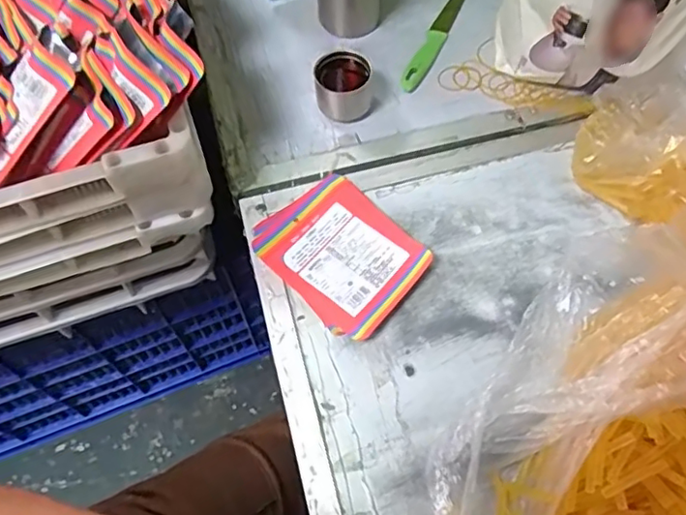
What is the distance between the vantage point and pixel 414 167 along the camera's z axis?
63.1 cm

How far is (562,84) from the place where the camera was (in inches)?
25.59

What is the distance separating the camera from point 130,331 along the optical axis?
2.933 feet

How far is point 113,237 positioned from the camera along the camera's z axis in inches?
22.89

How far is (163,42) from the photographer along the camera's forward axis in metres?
0.493

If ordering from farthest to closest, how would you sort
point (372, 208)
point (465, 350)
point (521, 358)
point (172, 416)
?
point (172, 416) → point (372, 208) → point (465, 350) → point (521, 358)

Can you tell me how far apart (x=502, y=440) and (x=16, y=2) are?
1.894ft

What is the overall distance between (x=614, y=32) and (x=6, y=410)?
1.002 meters

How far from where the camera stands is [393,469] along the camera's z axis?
490 mm

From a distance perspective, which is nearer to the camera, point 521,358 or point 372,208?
point 521,358

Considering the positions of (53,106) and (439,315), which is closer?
(53,106)

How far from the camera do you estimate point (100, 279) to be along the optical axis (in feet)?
2.218

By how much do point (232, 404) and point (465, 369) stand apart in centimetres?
73.3

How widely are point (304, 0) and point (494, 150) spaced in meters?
0.304

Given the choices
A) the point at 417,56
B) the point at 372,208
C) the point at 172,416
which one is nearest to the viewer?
the point at 372,208

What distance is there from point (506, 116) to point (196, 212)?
13.78 inches

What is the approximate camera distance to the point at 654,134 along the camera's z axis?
1.933 ft

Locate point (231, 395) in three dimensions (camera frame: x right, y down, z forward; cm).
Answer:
(-21.7, 26.9, 115.7)

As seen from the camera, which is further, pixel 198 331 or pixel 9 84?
pixel 198 331

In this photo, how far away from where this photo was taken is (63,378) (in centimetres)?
93.7

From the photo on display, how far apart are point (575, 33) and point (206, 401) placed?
2.977 ft

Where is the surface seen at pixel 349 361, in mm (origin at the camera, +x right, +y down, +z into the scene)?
(6, 94, 535)

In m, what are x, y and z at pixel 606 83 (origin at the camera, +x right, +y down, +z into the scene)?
(0.279, -0.184, 0.627)
